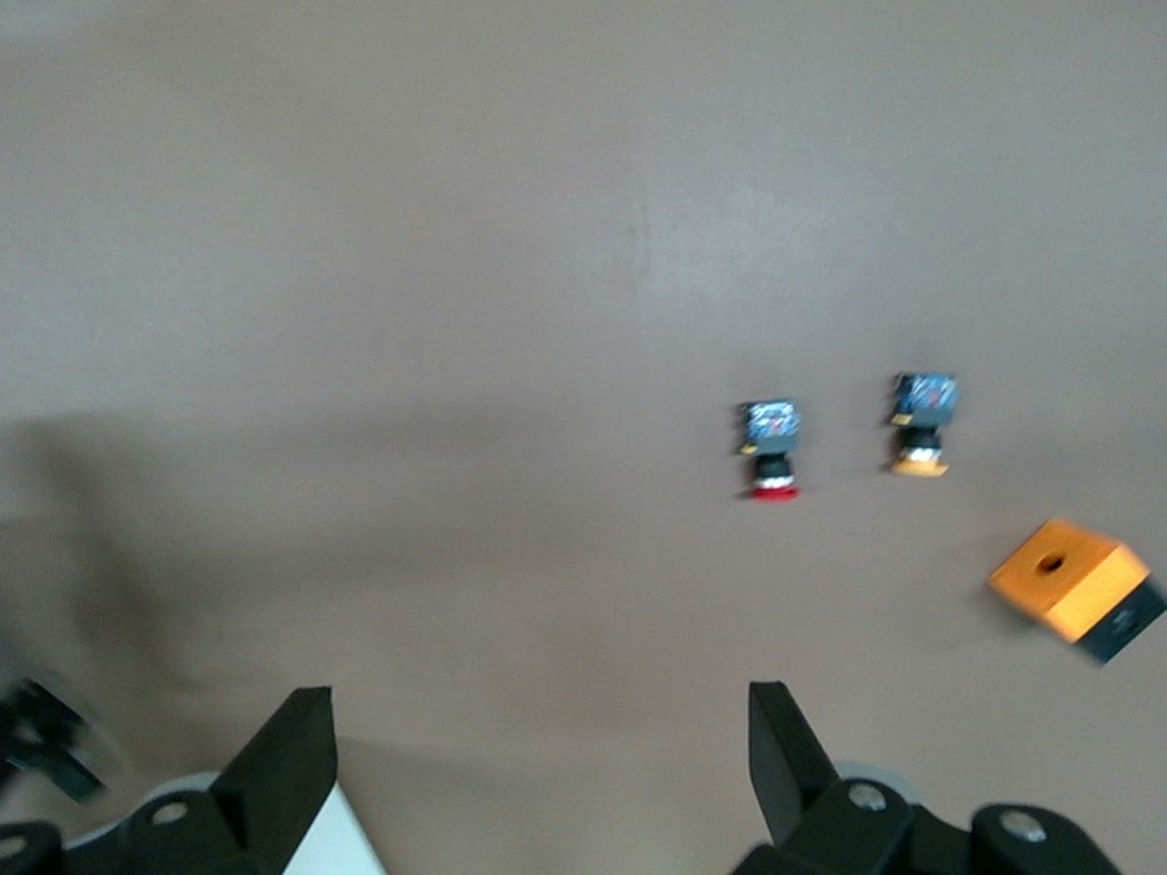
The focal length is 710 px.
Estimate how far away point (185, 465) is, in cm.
55.0
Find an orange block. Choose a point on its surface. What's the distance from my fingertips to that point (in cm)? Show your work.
Where the fingertips would meet: pixel (541, 697), depth ≈ 16.4 cm
Orange block: pixel (1067, 576), depth ≈ 52.8 cm
Ahead = object depth − fingertip depth = 52.8 − 16.4 = 36.4 cm
Right of the fingertips ≈ 37.3 cm
Down from the fingertips ≈ 4.3 cm
Straight-line distance = √(ahead² + right² + down²) = √(36.4² + 37.3² + 4.3²) = 52.3 cm
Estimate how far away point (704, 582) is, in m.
0.583
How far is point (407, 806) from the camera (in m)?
0.607
